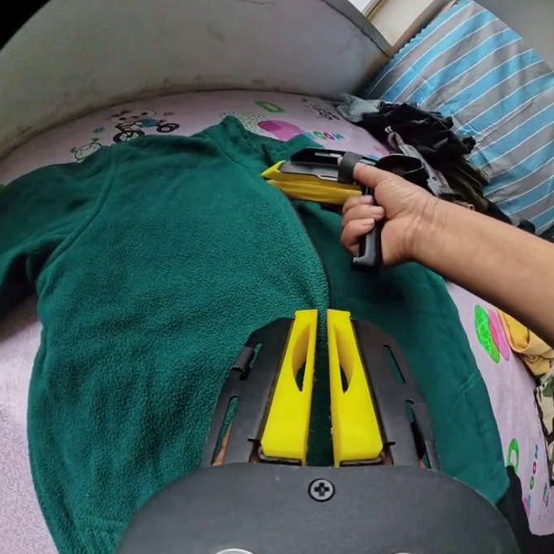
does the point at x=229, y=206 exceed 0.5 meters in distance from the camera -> no
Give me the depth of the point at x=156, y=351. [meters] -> 0.156 meters.
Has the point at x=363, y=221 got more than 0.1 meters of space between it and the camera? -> yes
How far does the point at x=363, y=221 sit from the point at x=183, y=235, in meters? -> It comes to 0.172 meters.
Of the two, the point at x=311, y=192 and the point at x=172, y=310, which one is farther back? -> the point at x=311, y=192
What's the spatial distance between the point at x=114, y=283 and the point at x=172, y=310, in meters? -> Roughly 0.059 meters.
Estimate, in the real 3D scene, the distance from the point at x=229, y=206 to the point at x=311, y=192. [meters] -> Around 0.092 meters, point to point.
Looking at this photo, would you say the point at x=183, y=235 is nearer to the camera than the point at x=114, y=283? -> no
